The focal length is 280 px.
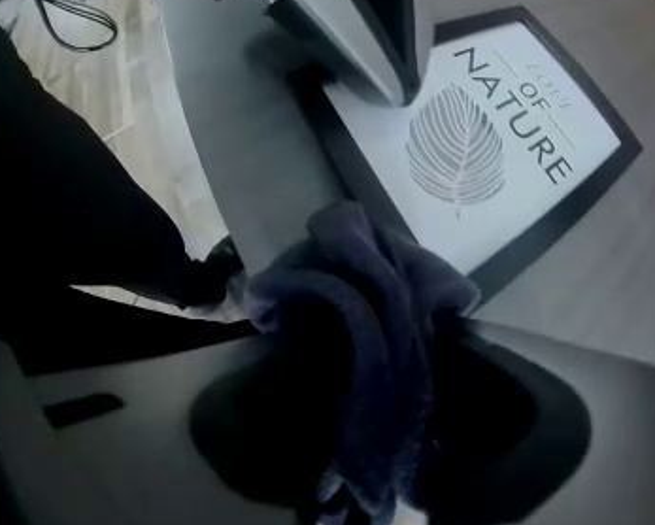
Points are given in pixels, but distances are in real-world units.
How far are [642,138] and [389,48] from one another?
23.1 cm

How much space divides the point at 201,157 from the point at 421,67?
12.6 centimetres

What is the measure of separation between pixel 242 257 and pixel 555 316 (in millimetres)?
164

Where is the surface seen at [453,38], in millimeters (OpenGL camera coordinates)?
(82, 150, -140)

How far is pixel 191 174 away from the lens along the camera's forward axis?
93.6cm

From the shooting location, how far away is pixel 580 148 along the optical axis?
0.419 feet

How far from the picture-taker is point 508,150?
13.1 cm

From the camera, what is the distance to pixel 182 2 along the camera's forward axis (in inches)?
6.21

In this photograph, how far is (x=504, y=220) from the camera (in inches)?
5.06

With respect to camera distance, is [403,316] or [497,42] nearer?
[403,316]

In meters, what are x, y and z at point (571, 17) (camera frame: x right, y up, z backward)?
(0.227, 0.221, -0.139)

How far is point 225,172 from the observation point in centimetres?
14.4

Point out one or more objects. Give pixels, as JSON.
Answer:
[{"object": "dark blue cloth", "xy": [355, 321]}]

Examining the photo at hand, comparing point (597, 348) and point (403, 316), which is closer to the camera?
point (403, 316)

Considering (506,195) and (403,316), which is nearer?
(403,316)

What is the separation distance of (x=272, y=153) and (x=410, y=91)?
78 millimetres

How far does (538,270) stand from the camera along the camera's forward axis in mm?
129

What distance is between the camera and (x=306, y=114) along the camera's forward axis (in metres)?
0.141
